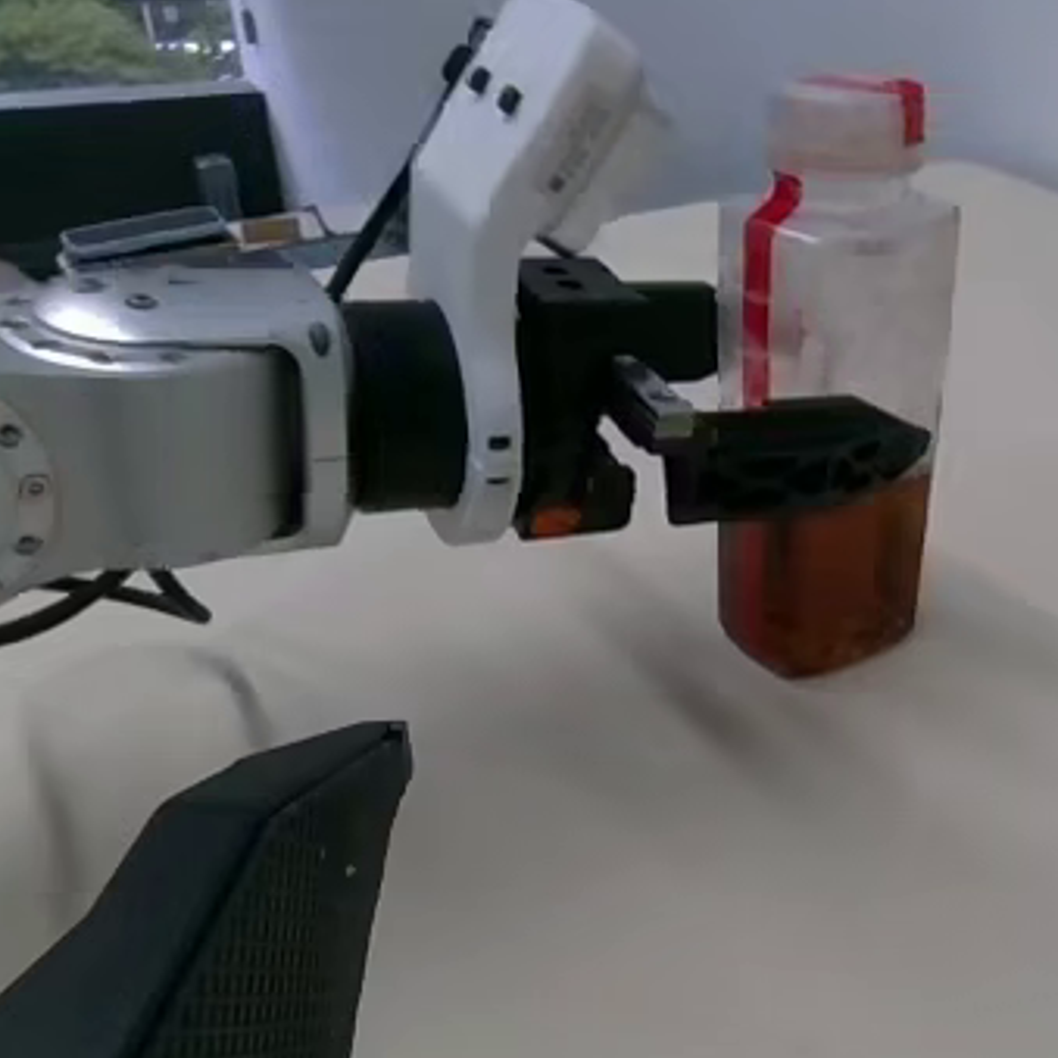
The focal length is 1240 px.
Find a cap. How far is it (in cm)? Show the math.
Pixel: (847, 126)
Edges: (772, 124), (925, 124)
Size in pixels = 925 - 772 = 153 px
Physical size: about 4.0 cm
Depth = focal length * physical size / size in pixels = 1240 * 4.0 / 153 = 32.4 cm
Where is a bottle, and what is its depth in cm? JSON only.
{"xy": [831, 266], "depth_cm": 31.6}
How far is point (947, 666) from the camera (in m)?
0.375
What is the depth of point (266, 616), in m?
0.401
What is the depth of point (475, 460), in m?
0.291
